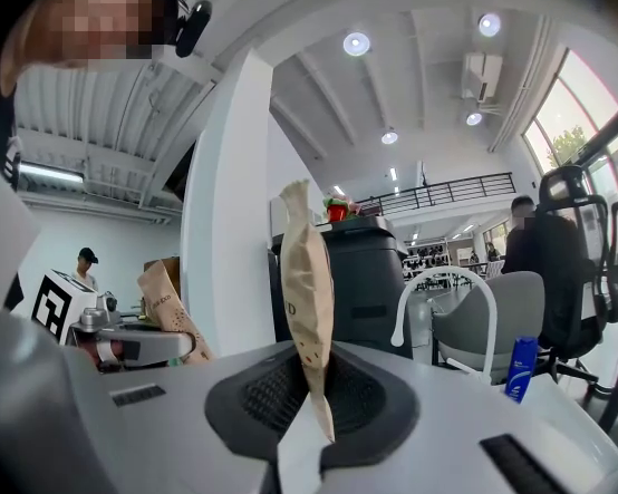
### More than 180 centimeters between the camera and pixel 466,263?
yes

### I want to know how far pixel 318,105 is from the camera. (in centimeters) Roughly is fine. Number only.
420

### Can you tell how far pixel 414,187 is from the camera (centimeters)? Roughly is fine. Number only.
551

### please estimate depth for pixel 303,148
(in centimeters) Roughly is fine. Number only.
575

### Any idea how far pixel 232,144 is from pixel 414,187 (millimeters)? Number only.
6747

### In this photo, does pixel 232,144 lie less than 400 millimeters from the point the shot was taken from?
no

